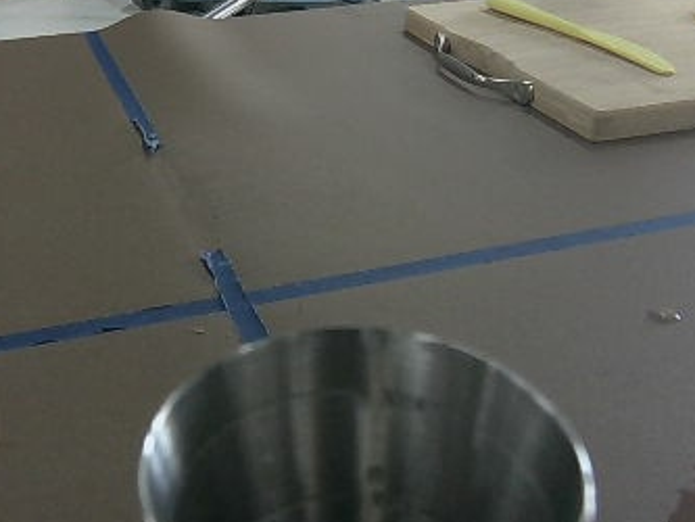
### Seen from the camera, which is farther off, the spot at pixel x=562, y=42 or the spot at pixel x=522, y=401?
spot at pixel x=562, y=42

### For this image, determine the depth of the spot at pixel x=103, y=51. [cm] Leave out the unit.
64.5

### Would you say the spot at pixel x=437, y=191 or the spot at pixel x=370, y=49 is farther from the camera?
spot at pixel x=370, y=49

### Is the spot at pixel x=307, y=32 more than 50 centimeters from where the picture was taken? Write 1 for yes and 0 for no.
1

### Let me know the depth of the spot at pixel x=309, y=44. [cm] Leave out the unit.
66.0

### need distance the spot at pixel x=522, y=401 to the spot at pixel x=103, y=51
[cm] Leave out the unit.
51.4

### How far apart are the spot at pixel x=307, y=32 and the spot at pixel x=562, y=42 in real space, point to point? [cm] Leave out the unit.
18.3

